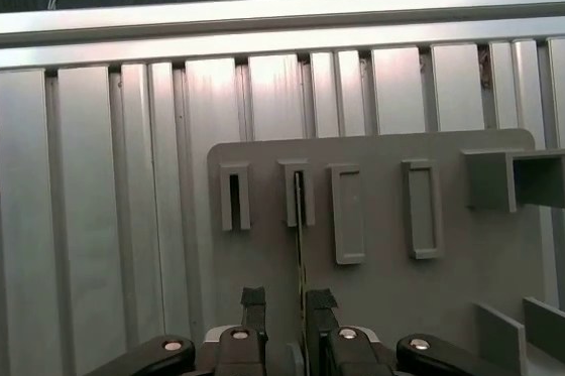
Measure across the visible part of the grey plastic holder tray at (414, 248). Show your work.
True size ≈ 20.5 cm
Edges: (215, 270), (541, 255)
Size in pixels = √((541 − 215)² + (270 − 255)²) = 326 px
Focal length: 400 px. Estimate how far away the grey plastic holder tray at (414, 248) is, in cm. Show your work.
Distance = focal length × true size / size in pixels = 400 × 20.5 / 326 = 25.2 cm
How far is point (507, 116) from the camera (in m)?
0.26
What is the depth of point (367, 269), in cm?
24.4
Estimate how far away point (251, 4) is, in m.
0.26
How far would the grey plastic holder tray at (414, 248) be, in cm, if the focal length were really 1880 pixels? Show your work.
Distance = focal length × true size / size in pixels = 1880 × 20.5 / 326 = 118.2 cm
